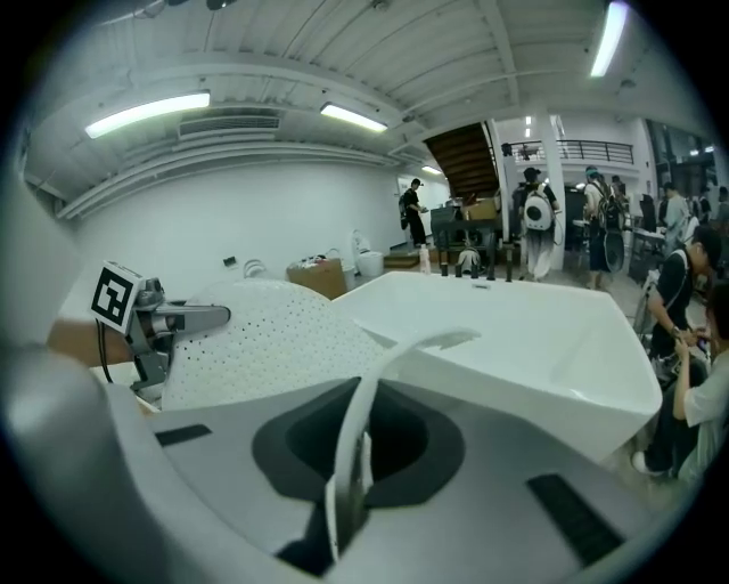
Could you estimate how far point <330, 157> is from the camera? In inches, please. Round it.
The depth is 112 in.
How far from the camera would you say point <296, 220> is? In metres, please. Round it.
2.75 m.
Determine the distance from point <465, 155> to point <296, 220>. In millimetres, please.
That's roughly 3996 mm.
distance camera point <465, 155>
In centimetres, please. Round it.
Approximately 301 cm.
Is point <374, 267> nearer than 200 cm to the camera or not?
Nope.
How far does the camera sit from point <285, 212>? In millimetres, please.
Maybe 2590 mm.
